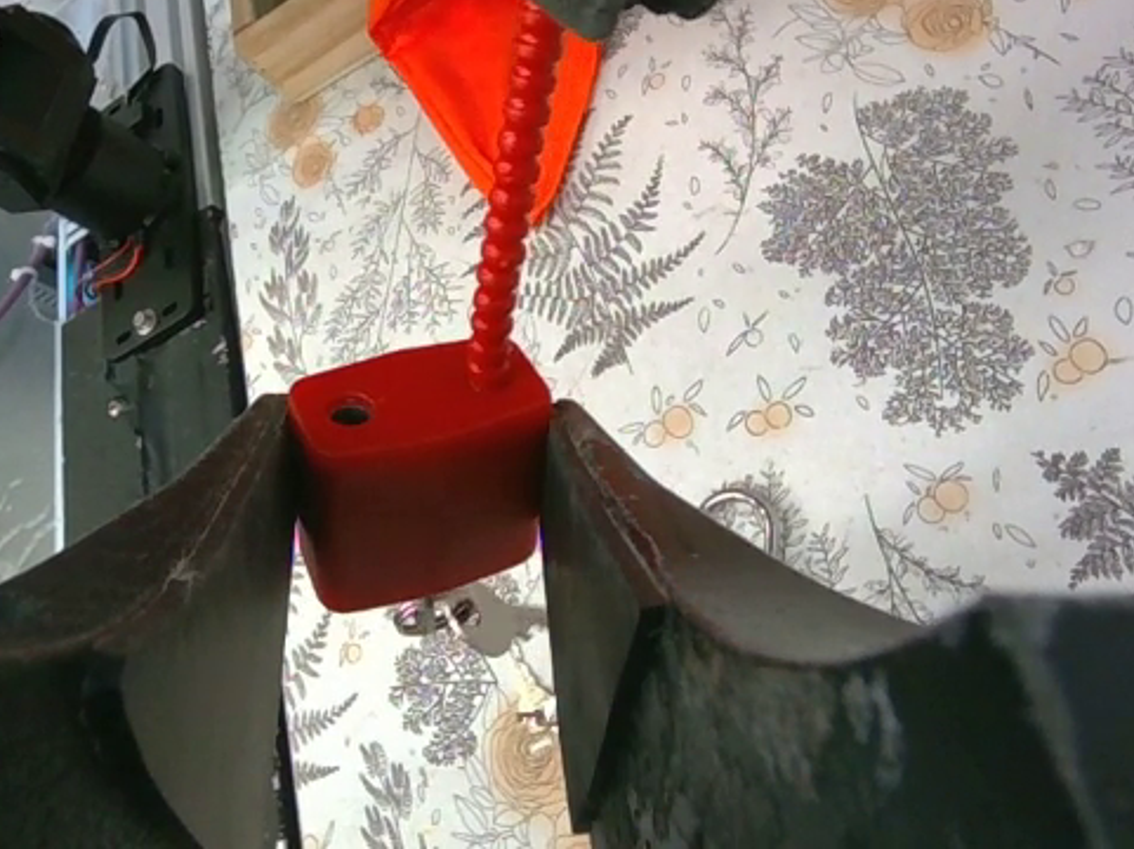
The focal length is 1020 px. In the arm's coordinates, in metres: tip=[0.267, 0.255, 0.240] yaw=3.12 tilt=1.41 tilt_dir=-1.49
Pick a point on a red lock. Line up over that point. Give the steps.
Red lock: pixel (420, 442)
Going straight down, the gripper lands at: (421, 419)
Offset right in the picture ≈ 0.008 m
Offset up in the picture ≈ -0.010 m
Picture right, in the arm's axes = (cos(yaw), sin(yaw)) = (cos(3.12), sin(3.12)) = (-1.000, 0.022)
Picture up, in the arm's axes = (-sin(yaw), cos(yaw)) = (-0.022, -1.000)
Move = offset right * picture right + offset up * picture up = 0.008 * (-1.000, 0.022) + (-0.010) * (-0.022, -1.000) = (-0.008, 0.010) m
New position = tip + move = (0.267, 0.255) + (-0.008, 0.010) = (0.259, 0.265) m
Length of the move = sqrt((-0.008)^2 + 0.010^2) = 0.013 m
Lined up before the move (within 0.02 m)? 0.013 < 0.02, so yes
